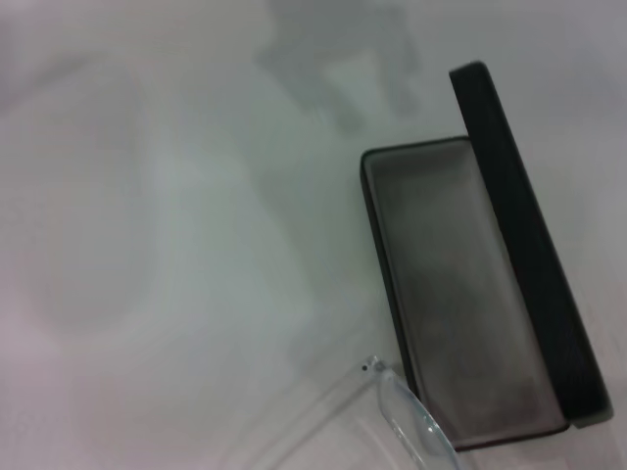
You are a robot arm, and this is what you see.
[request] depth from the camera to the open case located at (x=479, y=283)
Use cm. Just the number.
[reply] 30
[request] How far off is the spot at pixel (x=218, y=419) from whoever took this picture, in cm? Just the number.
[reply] 28
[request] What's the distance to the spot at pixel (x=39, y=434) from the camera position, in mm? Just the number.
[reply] 278
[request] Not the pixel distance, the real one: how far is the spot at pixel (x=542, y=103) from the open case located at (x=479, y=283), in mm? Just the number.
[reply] 135
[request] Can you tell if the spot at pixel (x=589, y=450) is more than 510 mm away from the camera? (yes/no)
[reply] no
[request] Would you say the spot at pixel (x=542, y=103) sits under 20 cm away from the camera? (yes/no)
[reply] no
